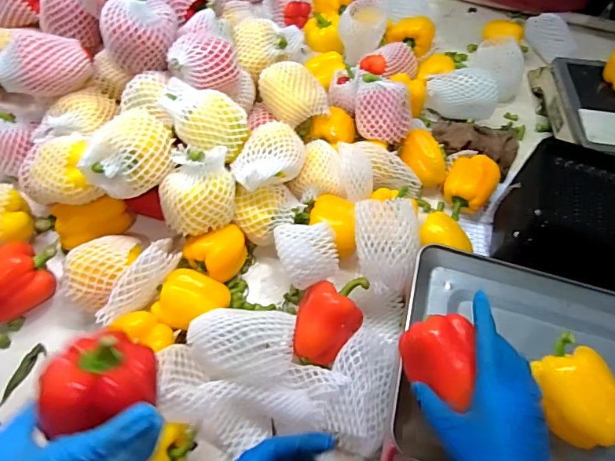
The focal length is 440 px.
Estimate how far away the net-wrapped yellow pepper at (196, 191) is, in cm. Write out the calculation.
Endpoints: (192, 149), (192, 236)
Actual size ≈ 11.4 cm
Apparent size = 236 - 149 = 87 px
Distance from the camera = focal length × actual size / apparent size = 440 × 11.4 / 87 = 57.7 cm
